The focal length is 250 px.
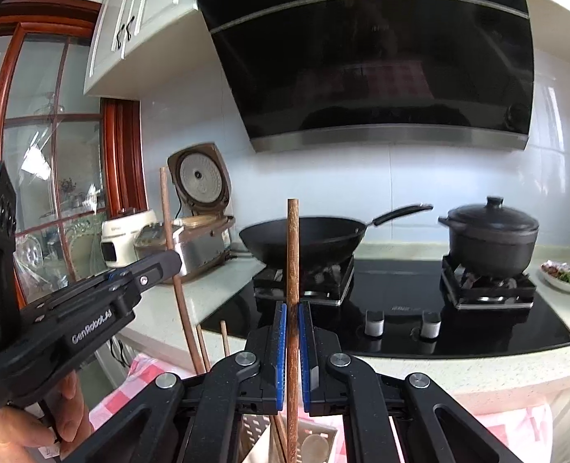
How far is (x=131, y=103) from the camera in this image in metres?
1.064

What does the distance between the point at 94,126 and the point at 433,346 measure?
163.5cm

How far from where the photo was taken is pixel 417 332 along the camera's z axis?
0.384 m

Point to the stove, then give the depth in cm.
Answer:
(392, 304), 49.6 cm

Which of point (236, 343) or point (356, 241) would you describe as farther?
point (356, 241)

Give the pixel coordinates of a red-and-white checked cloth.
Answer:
(119, 394)

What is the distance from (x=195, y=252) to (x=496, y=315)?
2.674ft

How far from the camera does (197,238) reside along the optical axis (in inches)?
29.76

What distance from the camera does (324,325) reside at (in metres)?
0.459

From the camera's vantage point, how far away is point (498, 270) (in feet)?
1.225

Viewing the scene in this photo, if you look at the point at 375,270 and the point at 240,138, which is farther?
the point at 240,138

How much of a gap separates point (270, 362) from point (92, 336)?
7.7 cm

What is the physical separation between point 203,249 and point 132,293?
0.689m

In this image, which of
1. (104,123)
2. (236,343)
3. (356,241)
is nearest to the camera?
(236,343)

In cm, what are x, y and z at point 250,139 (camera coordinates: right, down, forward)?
(-11.5, -30.3, 79.7)

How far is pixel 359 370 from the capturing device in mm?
70

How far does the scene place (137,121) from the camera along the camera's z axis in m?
1.110

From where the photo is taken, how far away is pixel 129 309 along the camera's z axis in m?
0.096

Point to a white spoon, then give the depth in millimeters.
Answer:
(310,448), 193 millimeters

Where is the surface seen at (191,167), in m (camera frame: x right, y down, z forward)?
(-0.352, -0.244, 0.898)
